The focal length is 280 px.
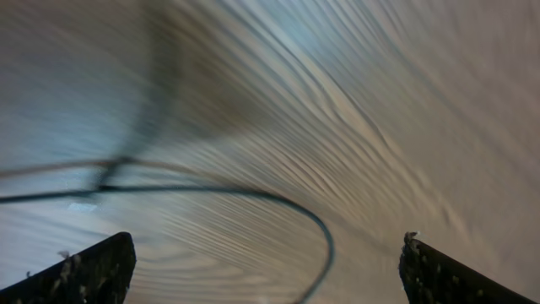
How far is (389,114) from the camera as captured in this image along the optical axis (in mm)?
194

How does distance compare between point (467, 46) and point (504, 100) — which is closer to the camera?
point (467, 46)

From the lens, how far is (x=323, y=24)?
0.494 ft

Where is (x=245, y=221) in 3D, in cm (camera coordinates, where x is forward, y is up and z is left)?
(21.0, -5.3, 2.0)

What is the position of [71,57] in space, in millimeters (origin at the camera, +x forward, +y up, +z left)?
(128, 45, 94)

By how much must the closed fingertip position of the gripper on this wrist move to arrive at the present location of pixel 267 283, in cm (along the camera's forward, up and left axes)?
(16.5, -9.1, 0.3)

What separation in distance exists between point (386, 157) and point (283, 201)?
8.8cm

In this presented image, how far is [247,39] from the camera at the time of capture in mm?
145

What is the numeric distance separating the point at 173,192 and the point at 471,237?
0.339 m

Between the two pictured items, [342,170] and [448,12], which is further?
[342,170]

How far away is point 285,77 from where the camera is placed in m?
0.161

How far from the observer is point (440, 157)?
0.232 m

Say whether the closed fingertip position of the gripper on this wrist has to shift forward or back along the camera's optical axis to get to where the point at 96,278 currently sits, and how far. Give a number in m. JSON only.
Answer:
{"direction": "back", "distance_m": 0.020}

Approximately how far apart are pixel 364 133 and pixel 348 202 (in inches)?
2.52

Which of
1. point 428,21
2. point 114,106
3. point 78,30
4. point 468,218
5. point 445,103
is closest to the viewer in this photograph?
point 78,30

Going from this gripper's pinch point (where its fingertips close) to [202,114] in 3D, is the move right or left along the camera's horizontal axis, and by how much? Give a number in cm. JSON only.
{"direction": "left", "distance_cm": 3.8}

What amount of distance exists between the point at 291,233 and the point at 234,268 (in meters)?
0.058

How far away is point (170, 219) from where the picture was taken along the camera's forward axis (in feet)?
0.629

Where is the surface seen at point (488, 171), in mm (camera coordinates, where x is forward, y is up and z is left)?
(262, -19, -210)

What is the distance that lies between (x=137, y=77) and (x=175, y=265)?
0.489ft

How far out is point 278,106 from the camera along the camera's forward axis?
0.554ft

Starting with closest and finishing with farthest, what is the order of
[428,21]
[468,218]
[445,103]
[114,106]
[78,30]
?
[78,30] < [114,106] < [428,21] < [445,103] < [468,218]

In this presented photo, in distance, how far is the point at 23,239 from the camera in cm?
16.9

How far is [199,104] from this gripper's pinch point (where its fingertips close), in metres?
0.094

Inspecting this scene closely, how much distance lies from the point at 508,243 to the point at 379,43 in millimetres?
359

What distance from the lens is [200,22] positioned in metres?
0.135

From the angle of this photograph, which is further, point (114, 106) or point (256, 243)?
point (256, 243)
